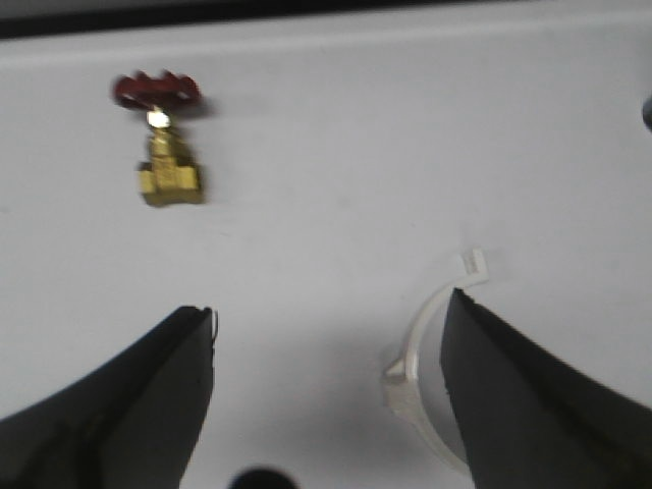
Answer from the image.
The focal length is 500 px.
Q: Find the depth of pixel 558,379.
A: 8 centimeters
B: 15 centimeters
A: A: 8 centimeters
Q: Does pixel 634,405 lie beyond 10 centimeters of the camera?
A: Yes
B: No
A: B: No
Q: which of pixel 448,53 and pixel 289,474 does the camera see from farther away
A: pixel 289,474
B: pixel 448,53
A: B: pixel 448,53
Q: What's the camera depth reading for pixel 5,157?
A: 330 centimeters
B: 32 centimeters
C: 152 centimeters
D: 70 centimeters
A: B: 32 centimeters
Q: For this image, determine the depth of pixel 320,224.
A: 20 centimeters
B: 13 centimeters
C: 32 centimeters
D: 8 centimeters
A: C: 32 centimeters
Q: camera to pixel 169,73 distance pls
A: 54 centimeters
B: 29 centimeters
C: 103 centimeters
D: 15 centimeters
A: B: 29 centimeters
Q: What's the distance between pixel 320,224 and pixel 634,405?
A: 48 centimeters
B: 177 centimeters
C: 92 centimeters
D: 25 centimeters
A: D: 25 centimeters
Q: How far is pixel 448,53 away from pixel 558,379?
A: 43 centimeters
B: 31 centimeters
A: B: 31 centimeters
